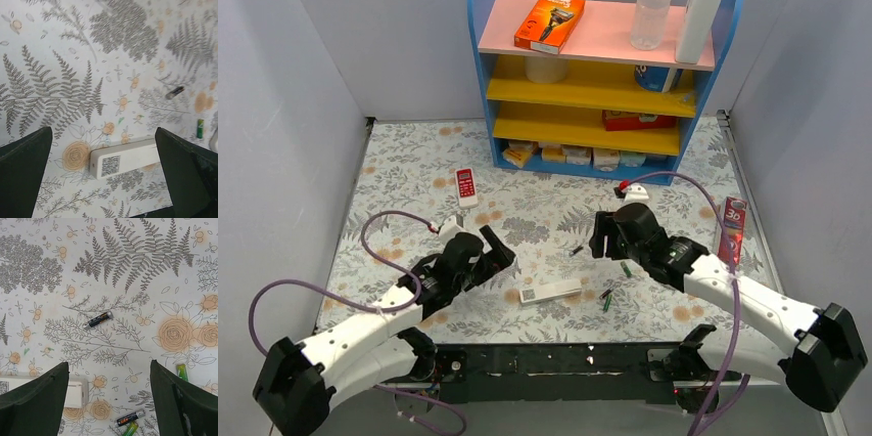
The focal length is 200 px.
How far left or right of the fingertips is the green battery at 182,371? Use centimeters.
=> right 9 centimeters
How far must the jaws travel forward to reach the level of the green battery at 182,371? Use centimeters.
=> 4 centimeters
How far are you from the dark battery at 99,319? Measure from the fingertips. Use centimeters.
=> 12 centimeters
